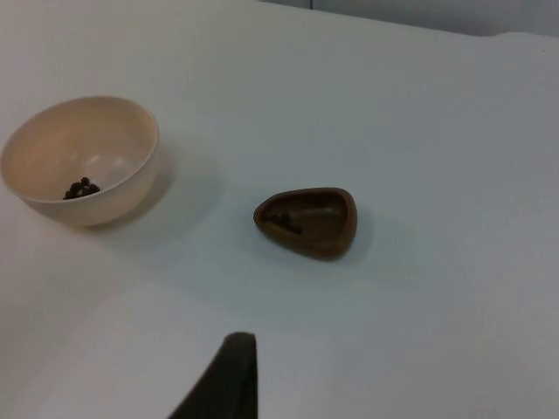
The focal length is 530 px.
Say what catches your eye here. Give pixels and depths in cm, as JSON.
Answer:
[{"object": "bowl", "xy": [80, 144], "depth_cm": 56.0}, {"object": "cup", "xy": [308, 219], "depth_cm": 50.0}]

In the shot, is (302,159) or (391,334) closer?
(391,334)

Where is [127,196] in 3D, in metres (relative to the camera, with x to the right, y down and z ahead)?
(-0.136, -0.025, 0.479)

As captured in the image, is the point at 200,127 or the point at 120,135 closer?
the point at 120,135

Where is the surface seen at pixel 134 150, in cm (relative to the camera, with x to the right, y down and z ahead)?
(-15.1, -7.8, 55.8)

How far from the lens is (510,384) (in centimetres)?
39.3

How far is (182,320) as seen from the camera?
444 mm

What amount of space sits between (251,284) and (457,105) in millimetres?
326

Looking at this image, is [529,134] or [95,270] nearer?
[95,270]

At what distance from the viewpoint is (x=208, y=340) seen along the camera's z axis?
0.431 m

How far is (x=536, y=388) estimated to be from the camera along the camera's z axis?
0.390 meters

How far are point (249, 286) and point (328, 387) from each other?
0.112 metres

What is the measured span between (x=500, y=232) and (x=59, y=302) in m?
0.395

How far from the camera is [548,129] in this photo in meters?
0.570

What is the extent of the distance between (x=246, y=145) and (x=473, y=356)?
316mm

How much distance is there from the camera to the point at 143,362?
422 millimetres

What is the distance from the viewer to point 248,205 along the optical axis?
1.723 feet

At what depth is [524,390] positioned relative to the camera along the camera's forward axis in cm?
38.9
